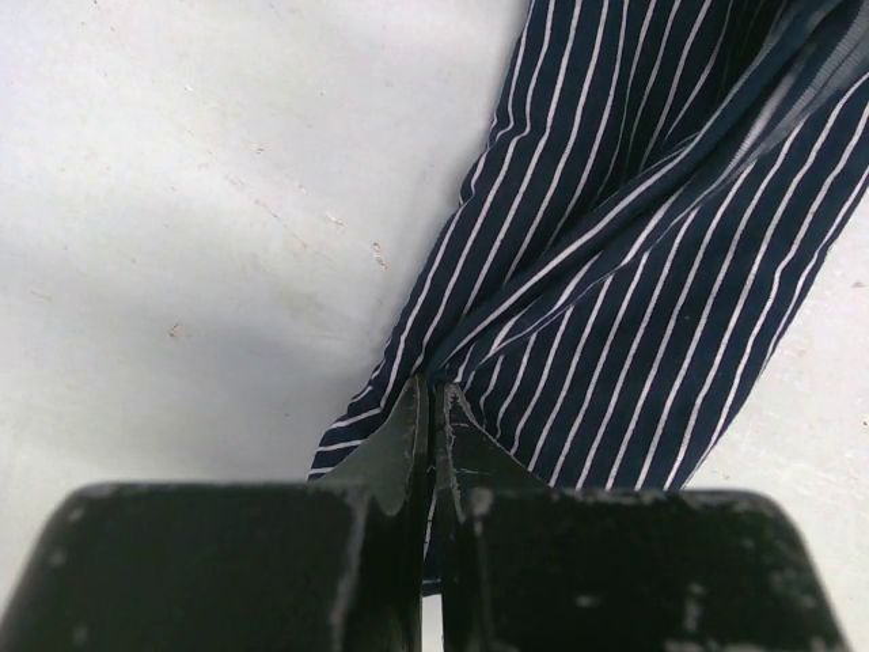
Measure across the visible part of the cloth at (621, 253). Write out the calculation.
Actual size: about 9.3 cm
Edges: (466, 179), (783, 331)
Size in pixels = sqrt((783 - 466)^2 + (331 - 179)^2) = 352 px
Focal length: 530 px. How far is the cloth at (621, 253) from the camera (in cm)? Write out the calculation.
Distance = focal length * actual size / size in pixels = 530 * 9.3 / 352 = 14.0 cm
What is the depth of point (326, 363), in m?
0.158
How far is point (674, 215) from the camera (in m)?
0.132
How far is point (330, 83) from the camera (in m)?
0.144
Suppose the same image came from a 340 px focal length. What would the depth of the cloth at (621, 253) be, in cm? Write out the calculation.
Distance = focal length * actual size / size in pixels = 340 * 9.3 / 352 = 9.0 cm
